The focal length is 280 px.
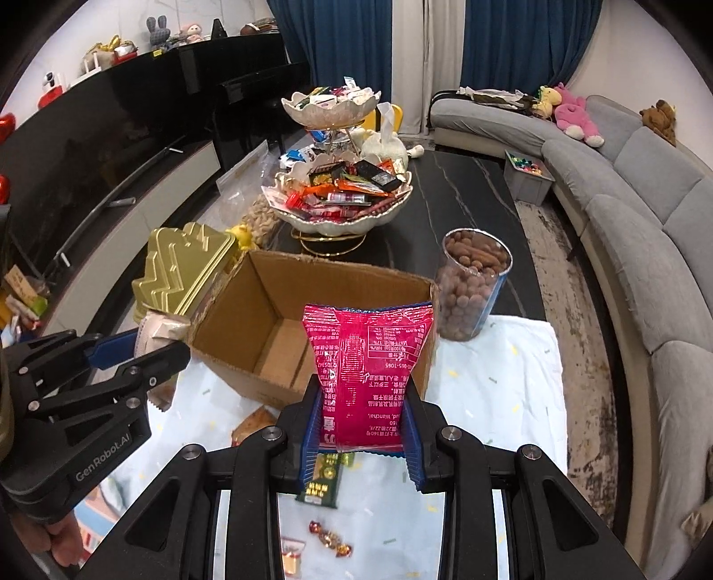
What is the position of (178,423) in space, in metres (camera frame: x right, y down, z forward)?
(-0.284, 0.181, 0.332)

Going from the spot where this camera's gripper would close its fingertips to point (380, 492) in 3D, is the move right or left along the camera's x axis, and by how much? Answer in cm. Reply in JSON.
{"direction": "right", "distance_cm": 2.3}

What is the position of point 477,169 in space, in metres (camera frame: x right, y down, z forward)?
(0.387, -0.454, 0.771)

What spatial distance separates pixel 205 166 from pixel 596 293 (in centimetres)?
220.8

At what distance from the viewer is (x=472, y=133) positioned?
4.528ft

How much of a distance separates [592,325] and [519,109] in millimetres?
1565

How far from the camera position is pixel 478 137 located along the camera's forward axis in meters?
1.384

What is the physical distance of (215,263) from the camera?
0.387 meters

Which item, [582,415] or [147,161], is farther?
[147,161]

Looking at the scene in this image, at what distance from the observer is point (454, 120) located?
4.428 ft

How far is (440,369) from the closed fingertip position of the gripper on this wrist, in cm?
28.1

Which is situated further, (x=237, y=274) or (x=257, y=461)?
(x=237, y=274)

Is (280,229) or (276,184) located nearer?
(276,184)

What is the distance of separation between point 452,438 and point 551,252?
1416mm

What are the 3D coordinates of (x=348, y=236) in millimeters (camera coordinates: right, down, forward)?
(-21, -123, 467)

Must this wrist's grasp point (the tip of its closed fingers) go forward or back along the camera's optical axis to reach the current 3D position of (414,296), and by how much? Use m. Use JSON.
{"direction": "forward", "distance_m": 0.175}

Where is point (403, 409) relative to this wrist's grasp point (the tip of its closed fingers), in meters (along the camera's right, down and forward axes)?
(0.015, 0.001, -0.033)

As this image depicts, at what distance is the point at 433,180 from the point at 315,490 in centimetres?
77.3

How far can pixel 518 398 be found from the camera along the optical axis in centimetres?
34.1

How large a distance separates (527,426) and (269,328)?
416mm

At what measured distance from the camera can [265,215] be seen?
0.594m

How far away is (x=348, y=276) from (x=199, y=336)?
0.589ft

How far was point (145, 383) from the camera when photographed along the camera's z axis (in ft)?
0.335

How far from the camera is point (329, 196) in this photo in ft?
1.479

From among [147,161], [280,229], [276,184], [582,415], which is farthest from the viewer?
[147,161]

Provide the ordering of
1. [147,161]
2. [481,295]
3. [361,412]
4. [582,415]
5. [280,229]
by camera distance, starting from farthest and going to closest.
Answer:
[147,161] → [582,415] → [280,229] → [481,295] → [361,412]

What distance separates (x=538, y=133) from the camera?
1210 millimetres
